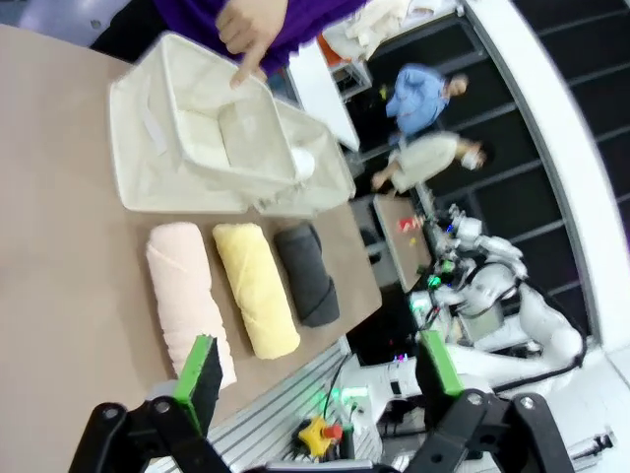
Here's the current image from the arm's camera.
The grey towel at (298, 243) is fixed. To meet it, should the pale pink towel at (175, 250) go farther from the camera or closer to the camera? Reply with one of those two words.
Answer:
farther
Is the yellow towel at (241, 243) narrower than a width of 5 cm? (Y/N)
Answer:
N
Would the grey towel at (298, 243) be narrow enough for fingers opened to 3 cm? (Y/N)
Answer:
N
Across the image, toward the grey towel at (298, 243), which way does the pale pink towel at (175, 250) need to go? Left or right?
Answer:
right
